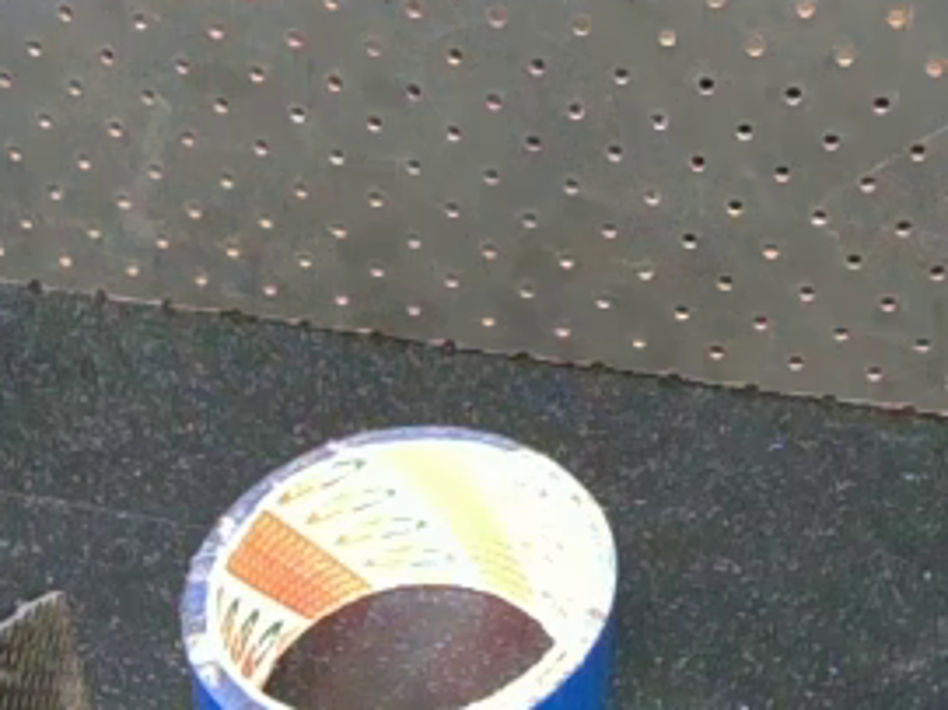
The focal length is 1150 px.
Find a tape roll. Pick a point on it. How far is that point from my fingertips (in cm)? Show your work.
Where the fingertips would meet: at (616, 604), depth ≈ 9.9 cm
Tape roll: at (404, 571), depth ≈ 29.0 cm
Forward = object depth - fingertip depth = 29.0 - 9.9 = 19.1 cm
Right of the fingertips ≈ -5.3 cm
Down from the fingertips ≈ 5.1 cm
Straight-line distance = √(forward² + right² + down²) = √(19.1² + (-5.3)² + 5.1²) = 20.5 cm
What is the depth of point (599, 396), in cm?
37.6
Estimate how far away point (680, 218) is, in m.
0.361
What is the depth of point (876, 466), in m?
0.352
